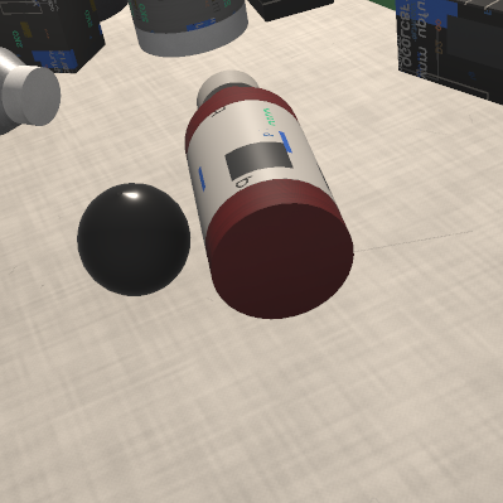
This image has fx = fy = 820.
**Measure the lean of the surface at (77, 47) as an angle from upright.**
About 0 degrees

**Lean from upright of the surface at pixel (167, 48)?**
About 0 degrees

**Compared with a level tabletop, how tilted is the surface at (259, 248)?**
About 90 degrees

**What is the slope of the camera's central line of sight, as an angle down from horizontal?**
About 38 degrees

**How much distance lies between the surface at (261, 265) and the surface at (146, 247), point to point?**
About 42 mm

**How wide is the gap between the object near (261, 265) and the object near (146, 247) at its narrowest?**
About 4 mm

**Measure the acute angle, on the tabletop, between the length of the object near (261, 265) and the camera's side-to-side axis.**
About 80 degrees

